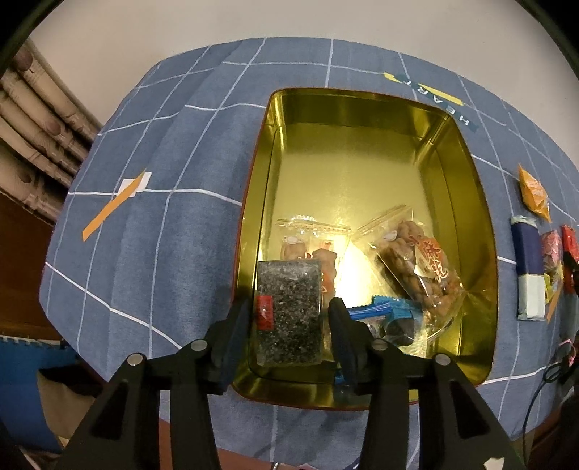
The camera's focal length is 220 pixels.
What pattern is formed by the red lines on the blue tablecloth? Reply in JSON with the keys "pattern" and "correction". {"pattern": "a grid of large checks", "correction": "the lines are white, not red"}
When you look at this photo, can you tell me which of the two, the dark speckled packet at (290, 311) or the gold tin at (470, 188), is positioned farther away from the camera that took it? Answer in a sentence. For the dark speckled packet at (290, 311) versus the gold tin at (470, 188), the deeper object is the gold tin.
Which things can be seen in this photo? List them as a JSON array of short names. ["black gripper fingers", "gold container", "dark speckled packet", "clear packets of brown pieces", "blue packet", "blue checked tablecloth", "orange strip", "orange packet", "dark blue and white packet", "pink packet", "red item", "black cable"]
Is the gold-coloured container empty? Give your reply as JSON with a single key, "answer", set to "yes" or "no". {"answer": "no"}
